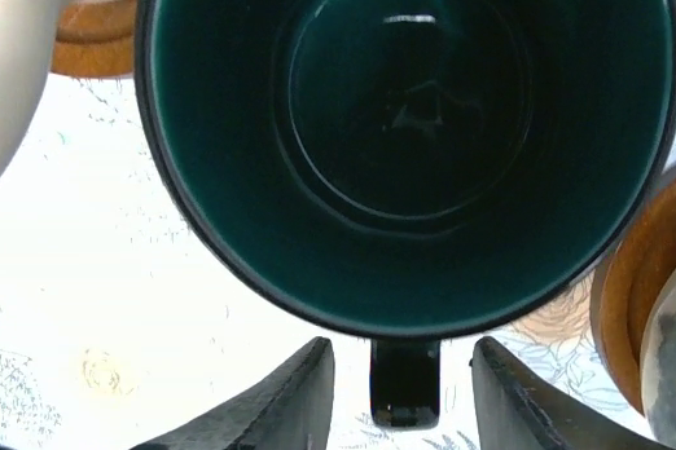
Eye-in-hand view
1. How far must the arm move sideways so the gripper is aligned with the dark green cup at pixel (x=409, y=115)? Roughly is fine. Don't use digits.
two millimetres to the right
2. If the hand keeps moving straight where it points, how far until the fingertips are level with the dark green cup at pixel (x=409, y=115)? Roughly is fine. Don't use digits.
sixty millimetres
